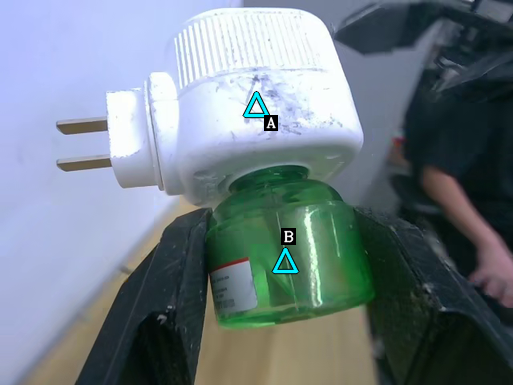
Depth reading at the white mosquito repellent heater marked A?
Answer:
~7.8 centimeters
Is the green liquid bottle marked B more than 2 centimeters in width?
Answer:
yes
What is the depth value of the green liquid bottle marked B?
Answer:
~7.4 centimeters
